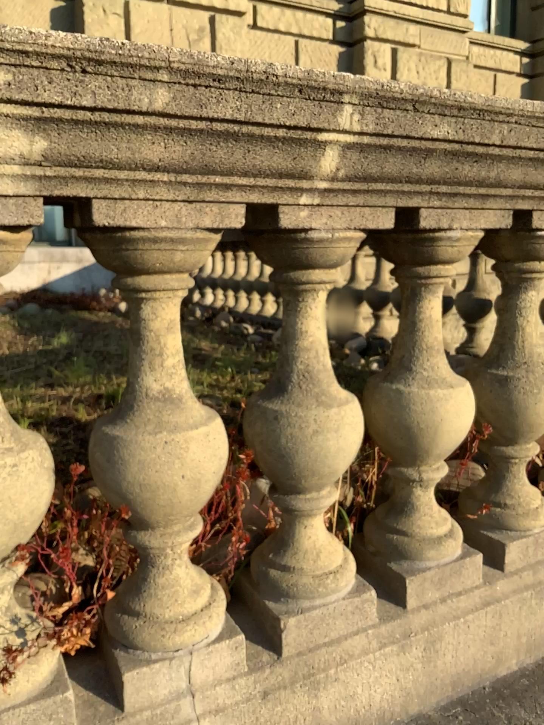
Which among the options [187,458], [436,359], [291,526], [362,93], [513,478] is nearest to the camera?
[362,93]

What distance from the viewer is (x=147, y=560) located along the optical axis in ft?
3.03

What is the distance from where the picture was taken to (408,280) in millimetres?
1086

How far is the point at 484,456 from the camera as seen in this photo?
1.29 m

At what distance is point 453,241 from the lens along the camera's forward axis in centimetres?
103

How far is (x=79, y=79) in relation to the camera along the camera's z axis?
2.05 feet

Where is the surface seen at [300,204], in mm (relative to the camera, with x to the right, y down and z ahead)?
(41, -211, 852)

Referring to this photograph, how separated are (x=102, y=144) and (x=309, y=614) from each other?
78 centimetres

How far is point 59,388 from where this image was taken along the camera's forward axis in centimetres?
211

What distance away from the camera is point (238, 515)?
103cm

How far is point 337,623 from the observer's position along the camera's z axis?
40.3 inches

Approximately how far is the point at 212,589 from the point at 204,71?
75cm

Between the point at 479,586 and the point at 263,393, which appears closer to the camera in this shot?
the point at 263,393

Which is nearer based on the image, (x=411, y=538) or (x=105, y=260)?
(x=105, y=260)

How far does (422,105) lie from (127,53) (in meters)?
0.40

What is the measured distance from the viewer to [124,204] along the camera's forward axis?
2.43 ft

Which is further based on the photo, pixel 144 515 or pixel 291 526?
pixel 291 526

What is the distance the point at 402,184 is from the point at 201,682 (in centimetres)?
80

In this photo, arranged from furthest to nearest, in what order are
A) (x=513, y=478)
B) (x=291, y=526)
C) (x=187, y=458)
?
1. (x=513, y=478)
2. (x=291, y=526)
3. (x=187, y=458)

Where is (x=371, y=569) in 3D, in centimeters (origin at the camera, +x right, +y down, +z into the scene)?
(19, 41, 117)

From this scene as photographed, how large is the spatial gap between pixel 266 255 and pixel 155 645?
607mm

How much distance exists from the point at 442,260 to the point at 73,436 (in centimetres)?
118

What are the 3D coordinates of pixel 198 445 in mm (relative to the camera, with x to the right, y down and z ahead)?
(-101, 126, 851)
